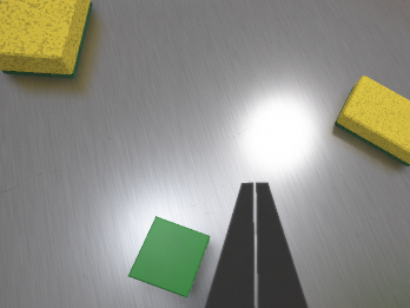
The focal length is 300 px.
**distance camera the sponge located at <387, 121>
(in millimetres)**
~315 millimetres

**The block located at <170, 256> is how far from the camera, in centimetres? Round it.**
~25 centimetres

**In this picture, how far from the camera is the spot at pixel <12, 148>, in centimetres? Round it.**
~34 centimetres

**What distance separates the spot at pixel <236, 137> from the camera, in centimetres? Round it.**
~34 centimetres

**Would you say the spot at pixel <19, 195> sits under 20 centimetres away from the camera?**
No

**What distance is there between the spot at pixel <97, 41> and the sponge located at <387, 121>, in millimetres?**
~356 millimetres

